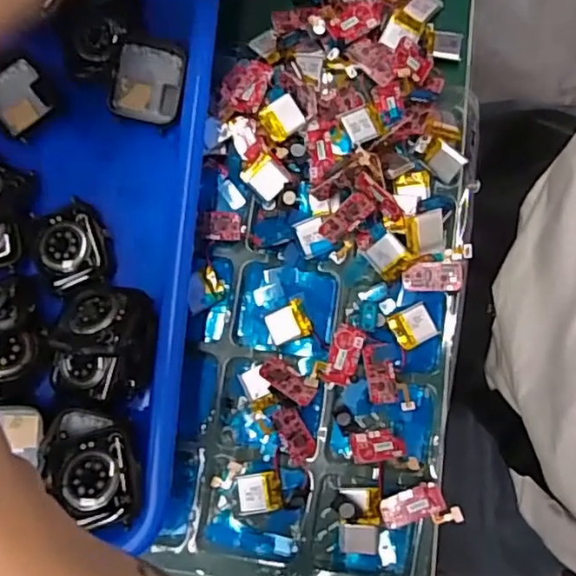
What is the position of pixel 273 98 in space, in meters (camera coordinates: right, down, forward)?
(-0.007, -0.098, 0.312)

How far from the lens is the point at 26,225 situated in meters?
0.305

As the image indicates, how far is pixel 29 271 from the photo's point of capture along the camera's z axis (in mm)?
304

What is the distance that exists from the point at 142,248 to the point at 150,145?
54 mm

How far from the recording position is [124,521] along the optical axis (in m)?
0.252

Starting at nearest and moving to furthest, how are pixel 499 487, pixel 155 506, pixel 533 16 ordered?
pixel 155 506, pixel 499 487, pixel 533 16

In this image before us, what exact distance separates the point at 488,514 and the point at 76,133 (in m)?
0.384

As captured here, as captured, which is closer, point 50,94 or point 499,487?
point 50,94

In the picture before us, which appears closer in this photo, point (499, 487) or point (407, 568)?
point (407, 568)

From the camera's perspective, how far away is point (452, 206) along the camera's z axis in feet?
0.995

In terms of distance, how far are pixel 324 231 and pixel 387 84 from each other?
87mm

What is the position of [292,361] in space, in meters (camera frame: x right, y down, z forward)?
(0.003, 0.037, 0.302)

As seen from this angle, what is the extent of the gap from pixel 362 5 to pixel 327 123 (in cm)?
6.7

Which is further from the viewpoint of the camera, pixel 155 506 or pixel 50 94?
pixel 50 94

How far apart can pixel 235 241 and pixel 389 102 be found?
110 millimetres

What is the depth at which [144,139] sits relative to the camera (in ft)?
1.036

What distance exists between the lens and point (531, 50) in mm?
730

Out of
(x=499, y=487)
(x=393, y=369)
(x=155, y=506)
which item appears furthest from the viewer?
(x=499, y=487)

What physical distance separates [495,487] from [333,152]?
0.969 feet

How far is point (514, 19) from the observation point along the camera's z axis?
0.716m

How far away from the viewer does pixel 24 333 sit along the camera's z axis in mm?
289

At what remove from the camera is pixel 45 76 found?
32.1cm

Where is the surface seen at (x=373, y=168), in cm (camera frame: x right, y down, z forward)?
(4.2, -5.9, 29.1)
